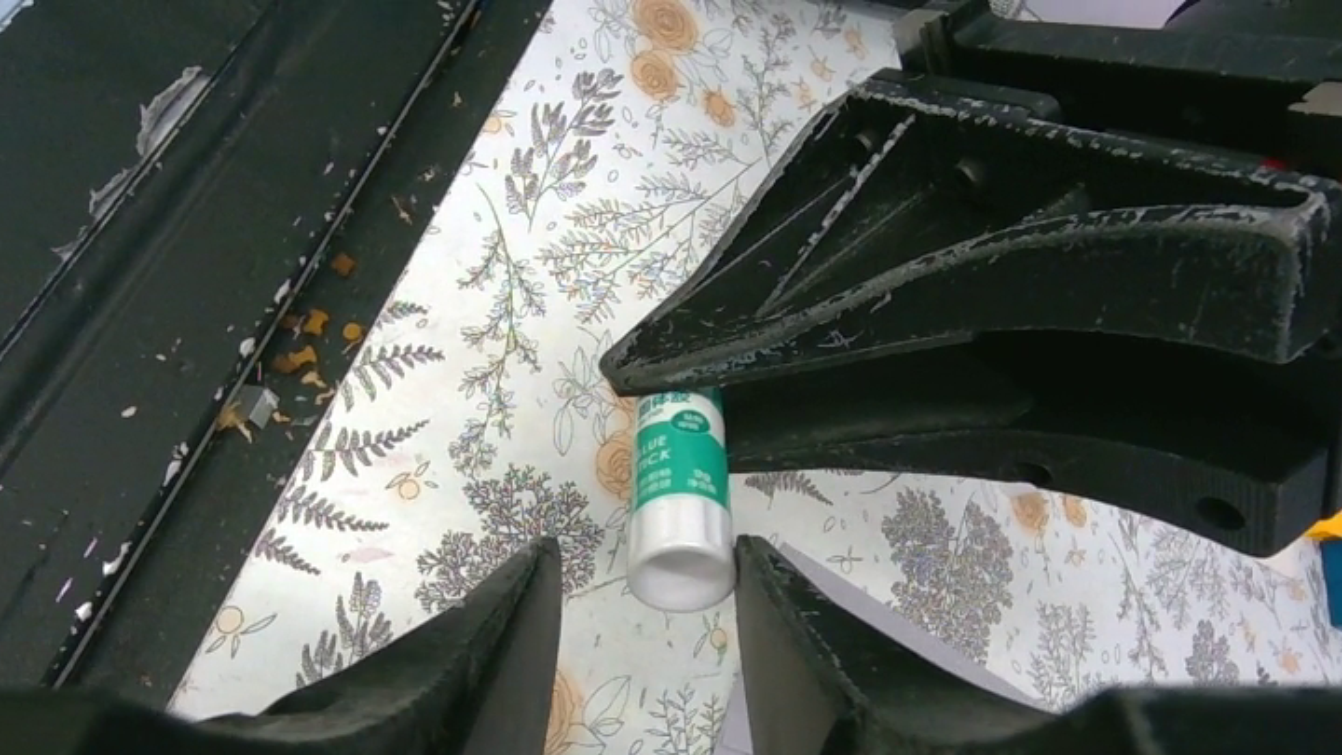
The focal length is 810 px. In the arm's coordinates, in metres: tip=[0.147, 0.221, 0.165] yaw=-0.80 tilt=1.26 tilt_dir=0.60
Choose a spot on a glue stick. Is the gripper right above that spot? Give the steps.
Glue stick: pixel (683, 530)
Going straight down, the gripper lands at: (644, 555)
Gap right in the picture: about 0.002 m
Gap up in the picture: about 0.004 m
Picture right, in the arm's axes = (cos(yaw), sin(yaw)) = (cos(-0.80), sin(-0.80)) = (0.697, -0.717)
Picture up, in the arm's axes = (-sin(yaw), cos(yaw)) = (0.717, 0.697)
Move = gap right * picture right + gap up * picture up = 0.002 * (0.697, -0.717) + 0.004 * (0.717, 0.697) = (0.004, 0.001) m
Goal = tip + move = (0.147, 0.221) + (0.004, 0.001) = (0.151, 0.222) m
Length of the move = sqrt(0.004^2 + 0.001^2) = 0.004 m
Lined up (within 0.02 m)? 0.004 < 0.02, so yes
